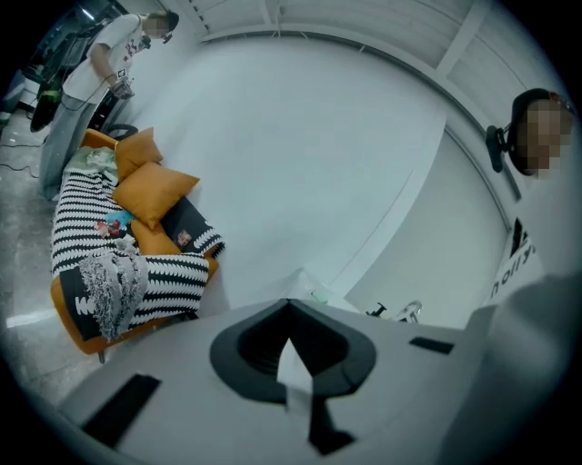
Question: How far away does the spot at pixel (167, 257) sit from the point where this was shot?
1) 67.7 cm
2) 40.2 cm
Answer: 2) 40.2 cm

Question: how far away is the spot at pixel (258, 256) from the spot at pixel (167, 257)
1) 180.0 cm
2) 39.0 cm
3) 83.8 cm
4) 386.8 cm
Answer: 2) 39.0 cm

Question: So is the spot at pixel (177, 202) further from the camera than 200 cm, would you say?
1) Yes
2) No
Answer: 2) No

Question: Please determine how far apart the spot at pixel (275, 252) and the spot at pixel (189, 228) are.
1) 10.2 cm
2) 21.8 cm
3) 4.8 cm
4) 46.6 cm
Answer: 4) 46.6 cm

